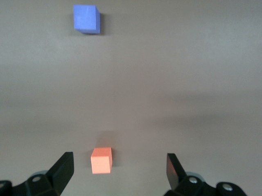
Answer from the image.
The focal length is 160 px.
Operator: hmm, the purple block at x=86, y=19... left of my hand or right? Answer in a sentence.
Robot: Aligning the TCP with the purple block at x=86, y=19 requires a shift to the left.
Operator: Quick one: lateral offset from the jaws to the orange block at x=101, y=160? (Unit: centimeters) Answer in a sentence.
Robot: Measured left/right from the fingertips, the orange block at x=101, y=160 sits 9cm to the left.
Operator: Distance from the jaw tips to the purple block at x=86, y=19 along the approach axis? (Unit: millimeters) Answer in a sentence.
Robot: Counting only the direction the gripper points, the purple block at x=86, y=19 is ahead of the jaw tips by 286mm.
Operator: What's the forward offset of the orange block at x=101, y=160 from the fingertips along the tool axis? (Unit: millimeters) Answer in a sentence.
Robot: Along where the gripper points, the separation between its tips and the orange block at x=101, y=160 is 335mm.
